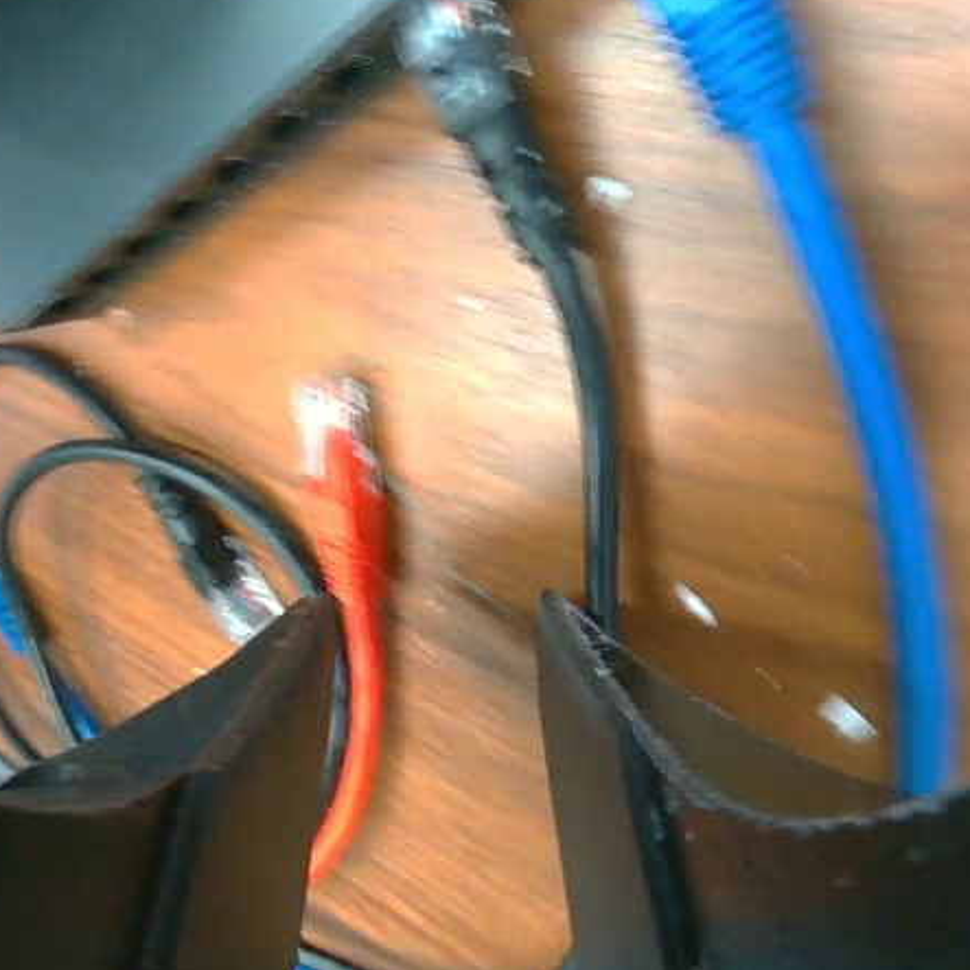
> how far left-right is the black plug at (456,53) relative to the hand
0.4 centimeters to the right
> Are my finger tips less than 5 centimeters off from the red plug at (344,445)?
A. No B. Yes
B
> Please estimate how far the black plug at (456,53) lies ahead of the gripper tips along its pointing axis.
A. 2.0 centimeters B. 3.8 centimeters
B
